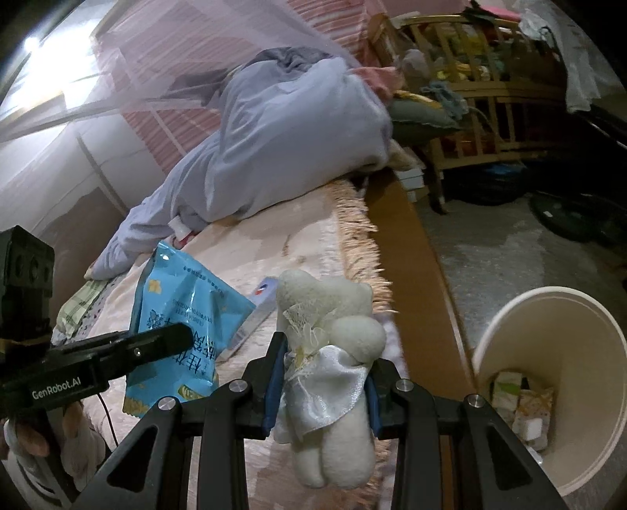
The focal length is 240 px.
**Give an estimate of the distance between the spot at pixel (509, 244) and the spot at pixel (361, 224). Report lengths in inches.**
29.7 inches

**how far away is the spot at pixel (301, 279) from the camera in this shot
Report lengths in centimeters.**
11.9 centimeters

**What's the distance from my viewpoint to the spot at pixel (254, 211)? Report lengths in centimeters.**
42.9 centimeters

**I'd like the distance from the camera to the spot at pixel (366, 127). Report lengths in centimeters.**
29.0 centimeters

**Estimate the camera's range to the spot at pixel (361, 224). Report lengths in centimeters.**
29.8 centimeters

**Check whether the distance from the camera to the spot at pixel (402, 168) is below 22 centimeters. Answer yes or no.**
no

